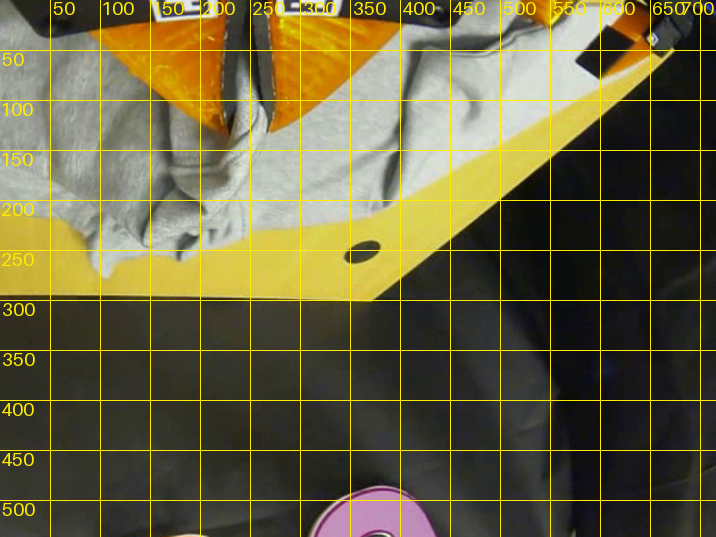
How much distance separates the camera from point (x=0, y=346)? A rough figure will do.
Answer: Its depth is about 0.31 meters.
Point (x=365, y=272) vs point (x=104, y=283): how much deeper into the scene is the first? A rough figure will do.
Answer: 0.25 meters farther.
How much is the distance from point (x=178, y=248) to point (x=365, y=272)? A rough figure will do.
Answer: approx 0.33 meters
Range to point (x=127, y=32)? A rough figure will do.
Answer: I'd say 0.07 meters.
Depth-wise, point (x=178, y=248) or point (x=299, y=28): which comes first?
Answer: Point (x=299, y=28) is nearer.
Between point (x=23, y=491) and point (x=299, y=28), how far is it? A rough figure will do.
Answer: Roughly 0.46 meters in a straight line.
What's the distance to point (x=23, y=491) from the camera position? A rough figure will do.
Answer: Looks like 0.24 meters.
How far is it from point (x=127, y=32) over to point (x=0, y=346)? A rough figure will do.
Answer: That's roughly 0.44 meters.
